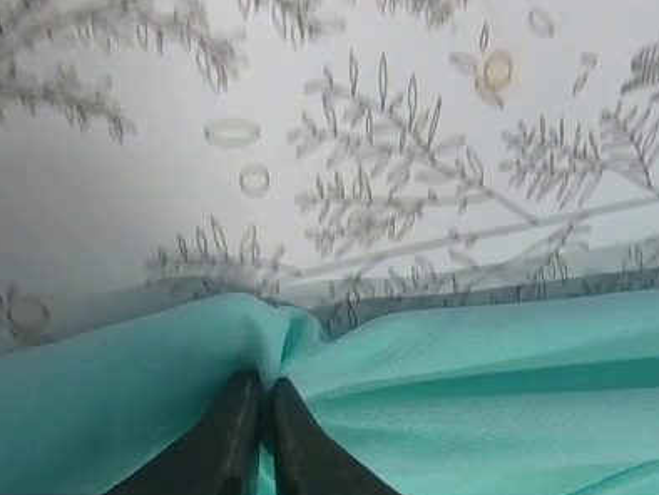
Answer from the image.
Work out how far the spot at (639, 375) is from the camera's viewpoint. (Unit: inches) Around 7.5 inches
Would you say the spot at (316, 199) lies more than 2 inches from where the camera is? Yes
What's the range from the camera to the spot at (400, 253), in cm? Around 16.4 centimeters
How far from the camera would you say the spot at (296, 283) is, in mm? Around 154 millimeters
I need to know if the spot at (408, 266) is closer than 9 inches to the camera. Yes
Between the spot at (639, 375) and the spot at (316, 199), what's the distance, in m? Around 0.110 meters
